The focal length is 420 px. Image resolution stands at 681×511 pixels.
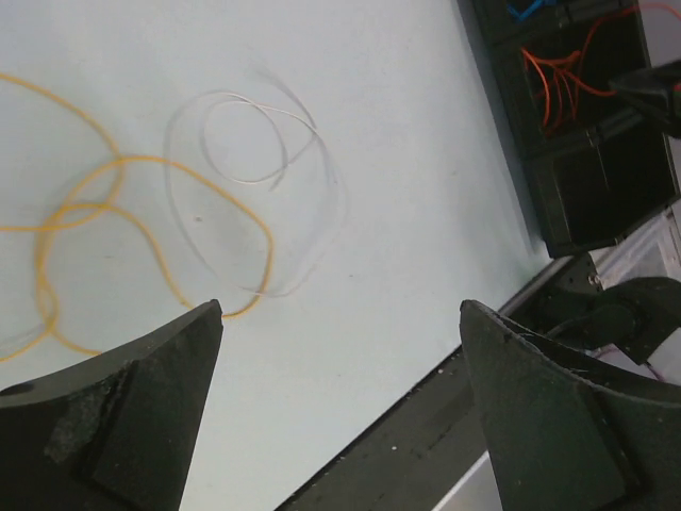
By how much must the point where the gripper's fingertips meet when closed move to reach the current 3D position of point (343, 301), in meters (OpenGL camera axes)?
(0.001, -0.022, -0.238)

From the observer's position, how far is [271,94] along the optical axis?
13.96 inches

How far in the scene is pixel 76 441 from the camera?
6.9 centimetres

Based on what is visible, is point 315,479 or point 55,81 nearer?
point 55,81

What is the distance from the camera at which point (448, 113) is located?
1.439ft

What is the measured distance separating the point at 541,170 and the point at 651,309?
0.173m

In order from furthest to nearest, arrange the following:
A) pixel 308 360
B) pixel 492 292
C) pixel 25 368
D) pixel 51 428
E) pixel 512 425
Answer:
pixel 492 292, pixel 308 360, pixel 25 368, pixel 512 425, pixel 51 428

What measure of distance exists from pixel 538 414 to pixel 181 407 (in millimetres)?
89

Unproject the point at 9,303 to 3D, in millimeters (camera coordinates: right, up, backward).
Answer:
(-226, -30, -277)

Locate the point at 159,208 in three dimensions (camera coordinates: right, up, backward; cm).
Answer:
(-14.2, 3.9, -31.7)

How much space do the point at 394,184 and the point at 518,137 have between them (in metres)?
0.156

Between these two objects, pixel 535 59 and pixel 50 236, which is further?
pixel 535 59

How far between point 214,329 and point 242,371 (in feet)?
0.728

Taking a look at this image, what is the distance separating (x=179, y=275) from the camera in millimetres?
324

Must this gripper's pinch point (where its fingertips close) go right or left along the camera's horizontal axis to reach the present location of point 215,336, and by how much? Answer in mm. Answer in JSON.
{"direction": "left", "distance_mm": 42}

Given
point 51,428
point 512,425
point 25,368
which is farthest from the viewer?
point 25,368

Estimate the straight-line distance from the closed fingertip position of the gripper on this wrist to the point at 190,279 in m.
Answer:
0.215

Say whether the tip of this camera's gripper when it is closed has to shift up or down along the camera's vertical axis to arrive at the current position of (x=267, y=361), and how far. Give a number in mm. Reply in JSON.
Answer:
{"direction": "down", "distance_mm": 70}

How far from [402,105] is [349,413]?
304 millimetres

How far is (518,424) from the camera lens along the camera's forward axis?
0.100 metres

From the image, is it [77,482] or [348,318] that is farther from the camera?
[348,318]

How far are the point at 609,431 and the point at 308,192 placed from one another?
0.325 metres

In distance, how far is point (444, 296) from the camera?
1.442 feet

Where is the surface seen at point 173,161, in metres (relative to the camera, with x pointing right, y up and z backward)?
(-0.132, 0.076, -0.321)

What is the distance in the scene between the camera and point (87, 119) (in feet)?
0.970

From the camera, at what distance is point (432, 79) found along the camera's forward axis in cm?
42.9

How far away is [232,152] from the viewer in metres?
0.341
